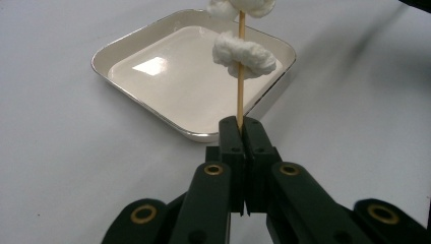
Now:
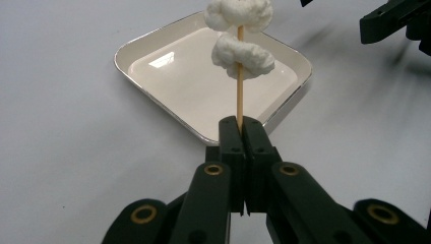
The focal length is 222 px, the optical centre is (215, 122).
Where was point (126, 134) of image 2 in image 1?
[108, 138]
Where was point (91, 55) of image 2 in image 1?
[70, 61]
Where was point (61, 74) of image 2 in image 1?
[38, 83]
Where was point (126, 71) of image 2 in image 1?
[106, 74]
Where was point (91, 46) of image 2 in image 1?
[70, 53]
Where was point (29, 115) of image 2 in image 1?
[3, 126]
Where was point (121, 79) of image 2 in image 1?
[100, 83]
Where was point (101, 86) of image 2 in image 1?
[80, 92]
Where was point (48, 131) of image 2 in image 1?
[23, 141]
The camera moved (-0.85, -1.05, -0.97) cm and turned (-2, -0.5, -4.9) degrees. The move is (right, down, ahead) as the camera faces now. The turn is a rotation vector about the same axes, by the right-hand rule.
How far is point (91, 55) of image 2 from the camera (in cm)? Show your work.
Same point in image 1: (70, 61)
Lens distortion: small
Corrected for the turn = (70, 61) rotated by (2, 0.5, 4.9) degrees = (77, 41)
Shift in x = 77 - 91 = -14 px
Pixels from centre = 77 - 215 = -138 px
Depth = (focal length × move right - pixels from centre × move ahead) / shift = (222 × (-0.85) - (-138) × (-0.97)) / (-14) = (-188.7 - 133.86) / (-14) = -322.56 / (-14) = 23.0 cm
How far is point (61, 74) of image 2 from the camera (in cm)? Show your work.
Same point in image 1: (38, 83)
Lens distortion: small
Corrected for the turn = (38, 83) rotated by (2, 0.5, 4.9) degrees = (44, 60)
Shift in x = 44 - 61 = -17 px
Pixels from centre = 44 - 215 = -171 px
Depth = (focal length × move right - pixels from centre × move ahead) / shift = (222 × (-0.85) - (-171) × (-0.97)) / (-17) = (-188.7 - 165.87) / (-17) = -354.57 / (-17) = 20.9 cm
